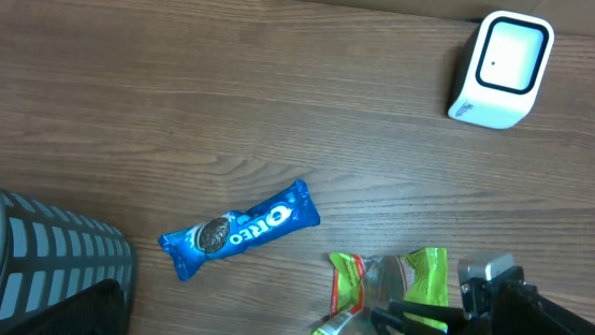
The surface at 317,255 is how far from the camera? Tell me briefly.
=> The z-distance from the camera to the surface at 317,255 is 44.6 centimeters.
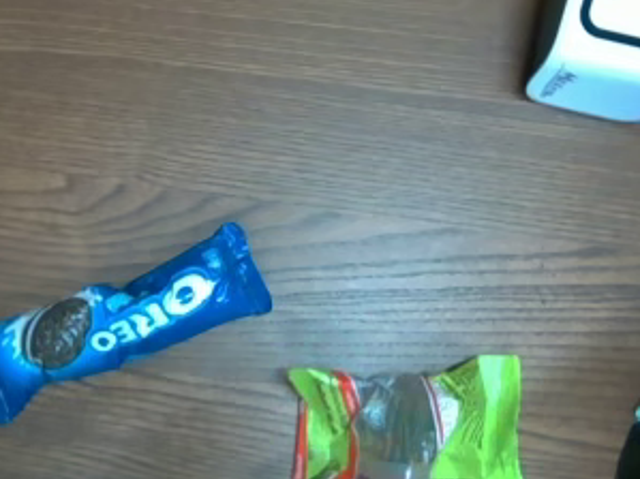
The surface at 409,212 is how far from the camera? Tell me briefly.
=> The z-distance from the camera to the surface at 409,212 is 48.2 centimeters.
